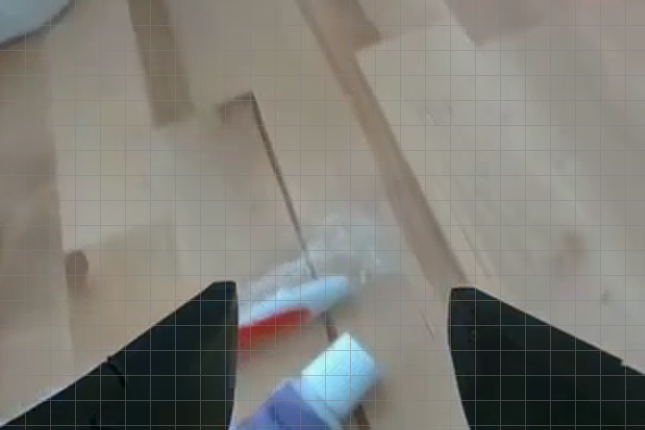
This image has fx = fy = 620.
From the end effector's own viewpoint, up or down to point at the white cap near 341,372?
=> Down.
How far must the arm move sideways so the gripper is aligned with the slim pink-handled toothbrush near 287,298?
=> Left 0.4 in.
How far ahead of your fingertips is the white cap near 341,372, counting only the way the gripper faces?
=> 1.8 in.
